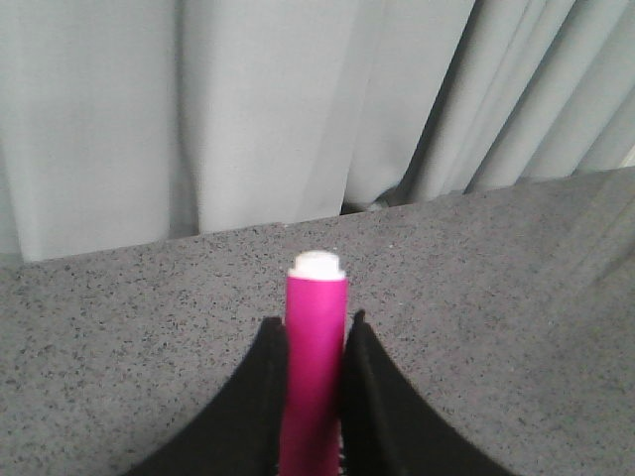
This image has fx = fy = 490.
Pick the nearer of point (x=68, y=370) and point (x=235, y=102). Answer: point (x=68, y=370)
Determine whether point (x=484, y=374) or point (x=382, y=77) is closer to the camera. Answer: point (x=484, y=374)
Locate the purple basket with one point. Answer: not visible
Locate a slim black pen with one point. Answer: slim black pen not visible
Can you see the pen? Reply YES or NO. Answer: YES
